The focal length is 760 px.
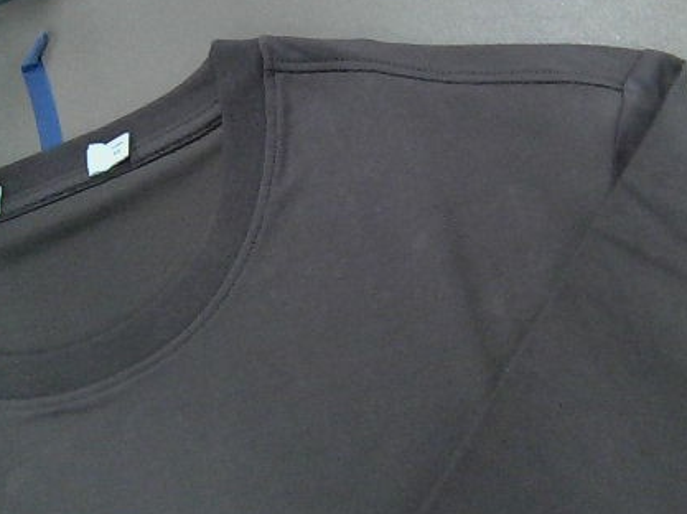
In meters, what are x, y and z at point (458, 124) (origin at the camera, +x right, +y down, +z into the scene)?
(0.040, -0.046, 0.265)

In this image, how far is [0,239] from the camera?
1.006ft

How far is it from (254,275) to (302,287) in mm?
19

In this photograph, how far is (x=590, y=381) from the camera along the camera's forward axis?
0.238 m

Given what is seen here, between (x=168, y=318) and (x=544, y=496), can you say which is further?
(x=168, y=318)

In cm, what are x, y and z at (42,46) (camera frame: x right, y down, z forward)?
(-12.6, -8.8, 31.7)

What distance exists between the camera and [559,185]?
9.93 inches

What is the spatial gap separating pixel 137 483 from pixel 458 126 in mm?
170

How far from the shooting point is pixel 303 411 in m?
0.262

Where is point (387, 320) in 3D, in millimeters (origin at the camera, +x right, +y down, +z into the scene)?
(15, 22, 260)

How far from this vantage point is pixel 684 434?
0.751 ft

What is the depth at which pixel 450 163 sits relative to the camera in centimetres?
26.3

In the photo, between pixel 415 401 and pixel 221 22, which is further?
pixel 221 22

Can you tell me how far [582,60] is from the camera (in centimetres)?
25.7

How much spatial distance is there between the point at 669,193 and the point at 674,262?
0.88 inches

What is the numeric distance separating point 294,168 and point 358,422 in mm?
94

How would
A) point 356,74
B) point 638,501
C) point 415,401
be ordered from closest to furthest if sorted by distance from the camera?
point 638,501
point 415,401
point 356,74

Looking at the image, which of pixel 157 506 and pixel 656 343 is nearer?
pixel 656 343

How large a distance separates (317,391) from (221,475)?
45 mm

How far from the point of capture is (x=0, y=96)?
1.049 ft

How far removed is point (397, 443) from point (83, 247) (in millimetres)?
143

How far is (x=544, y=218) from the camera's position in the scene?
252mm

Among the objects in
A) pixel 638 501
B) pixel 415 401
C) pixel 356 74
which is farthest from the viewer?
pixel 356 74
